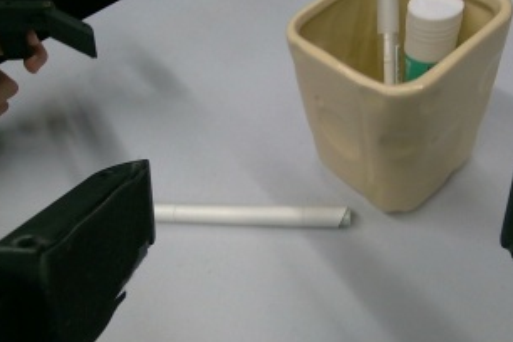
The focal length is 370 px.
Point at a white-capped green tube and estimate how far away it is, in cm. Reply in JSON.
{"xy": [428, 31], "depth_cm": 17.1}
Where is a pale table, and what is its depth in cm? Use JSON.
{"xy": [212, 69], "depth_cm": 35.4}
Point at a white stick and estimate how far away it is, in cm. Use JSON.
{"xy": [250, 217], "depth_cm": 23.3}
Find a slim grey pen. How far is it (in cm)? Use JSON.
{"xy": [388, 12], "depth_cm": 18.9}
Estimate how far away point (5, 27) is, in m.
0.27
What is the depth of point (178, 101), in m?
0.34
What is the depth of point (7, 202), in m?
0.31
